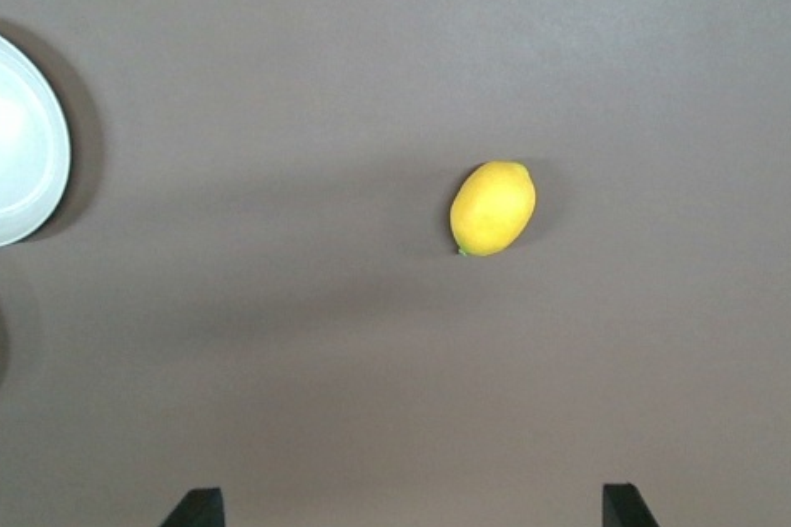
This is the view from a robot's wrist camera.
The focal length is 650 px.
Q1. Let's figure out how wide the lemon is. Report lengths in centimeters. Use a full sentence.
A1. A gripper closing on the lemon needs an opening of about 6.9 cm.

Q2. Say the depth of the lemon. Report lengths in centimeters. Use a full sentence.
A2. The estimated depth of the lemon from the camera is 52.4 cm.

